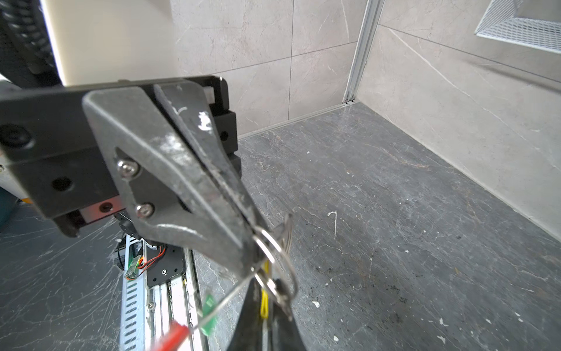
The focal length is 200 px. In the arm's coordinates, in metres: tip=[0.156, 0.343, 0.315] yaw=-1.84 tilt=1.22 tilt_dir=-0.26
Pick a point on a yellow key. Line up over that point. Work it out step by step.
Yellow key: at (264, 299)
Where the gripper would land: (265, 288)
Error right in the image: about 0.000 m
Error up in the image: about -0.009 m
Image right, in the arm's axes = (cos(yaw), sin(yaw)) = (cos(-1.84), sin(-1.84)) = (-0.266, -0.964)
Image up, in the arm's axes = (-sin(yaw), cos(yaw)) = (0.964, -0.266)
Move = error right * image right + error up * image up = 0.000 * (-0.266, -0.964) + (-0.009) * (0.964, -0.266) = (-0.009, 0.002) m
Target = tip + move = (0.156, 0.343) + (-0.009, 0.002) = (0.147, 0.345) m
Length of the move = sqrt((-0.009)^2 + 0.002^2) = 0.009 m
Lined up already (within 0.02 m)? 0.009 < 0.02, so yes
